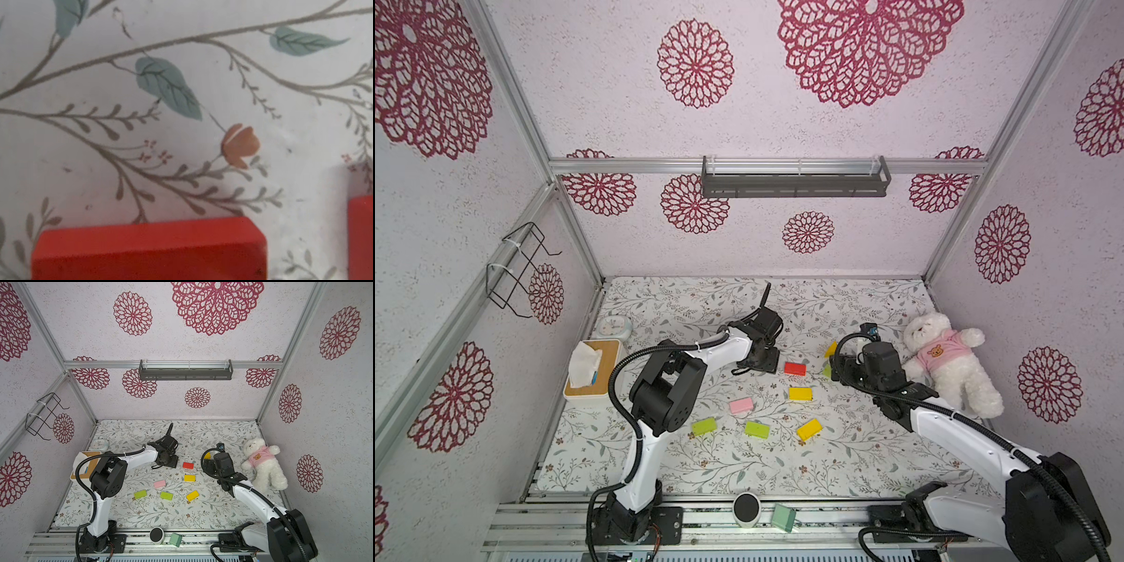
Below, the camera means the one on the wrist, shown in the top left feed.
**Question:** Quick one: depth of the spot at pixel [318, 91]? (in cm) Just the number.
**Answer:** 10.3

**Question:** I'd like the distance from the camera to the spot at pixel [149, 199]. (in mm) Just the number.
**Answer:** 100

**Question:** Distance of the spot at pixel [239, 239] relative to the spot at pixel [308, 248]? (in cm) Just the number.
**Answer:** 3.2

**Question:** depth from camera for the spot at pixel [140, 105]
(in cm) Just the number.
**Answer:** 9.4

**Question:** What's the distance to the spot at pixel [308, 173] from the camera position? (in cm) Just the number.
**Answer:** 10.7

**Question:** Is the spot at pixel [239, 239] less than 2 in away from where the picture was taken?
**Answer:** nope

